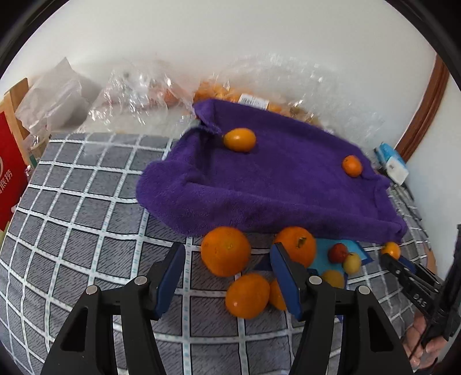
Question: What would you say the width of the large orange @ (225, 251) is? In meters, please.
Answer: About 0.038 meters

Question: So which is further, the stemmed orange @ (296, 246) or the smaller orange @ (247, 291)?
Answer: The stemmed orange

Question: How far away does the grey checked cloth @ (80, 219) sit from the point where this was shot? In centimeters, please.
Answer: About 13.2 centimeters

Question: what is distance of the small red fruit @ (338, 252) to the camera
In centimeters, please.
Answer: About 15.5 centimeters

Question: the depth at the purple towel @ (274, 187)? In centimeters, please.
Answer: About 20.2 centimeters

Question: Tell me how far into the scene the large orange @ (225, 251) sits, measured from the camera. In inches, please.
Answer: About 4.9 inches

